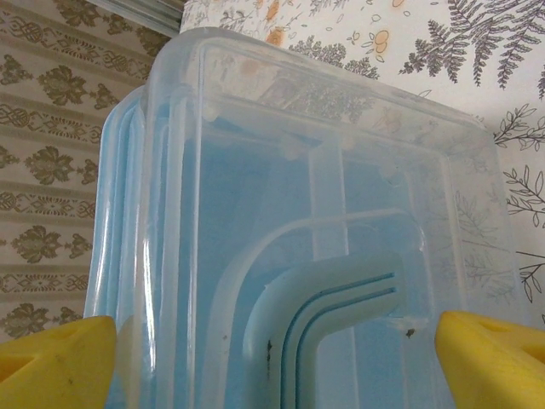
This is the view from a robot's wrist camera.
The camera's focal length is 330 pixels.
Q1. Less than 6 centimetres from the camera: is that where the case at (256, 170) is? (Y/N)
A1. N

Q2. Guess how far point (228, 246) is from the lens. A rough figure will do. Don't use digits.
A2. Eight centimetres

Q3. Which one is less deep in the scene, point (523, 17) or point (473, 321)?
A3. Point (473, 321)

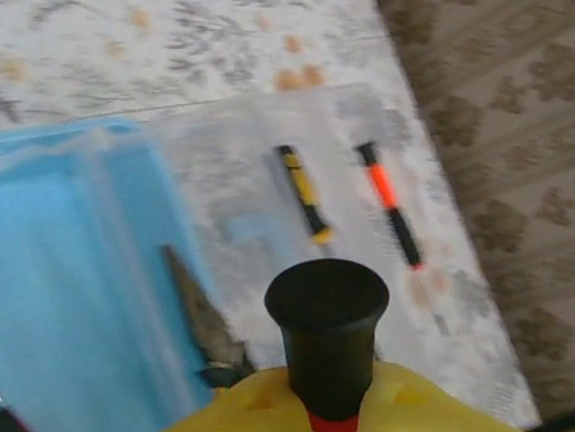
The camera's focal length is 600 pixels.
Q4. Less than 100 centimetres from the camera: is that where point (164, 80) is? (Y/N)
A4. Y

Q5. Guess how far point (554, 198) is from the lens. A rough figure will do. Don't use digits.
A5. Sixty-seven centimetres

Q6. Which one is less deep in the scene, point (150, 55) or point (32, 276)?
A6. Point (32, 276)

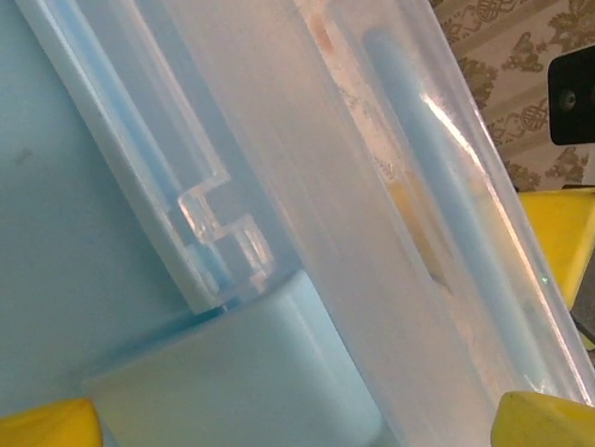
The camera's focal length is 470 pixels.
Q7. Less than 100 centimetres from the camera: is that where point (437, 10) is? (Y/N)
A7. Y

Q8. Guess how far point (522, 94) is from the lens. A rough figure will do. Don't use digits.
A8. Fifty-seven centimetres

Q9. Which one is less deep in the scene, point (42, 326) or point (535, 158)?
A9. Point (42, 326)

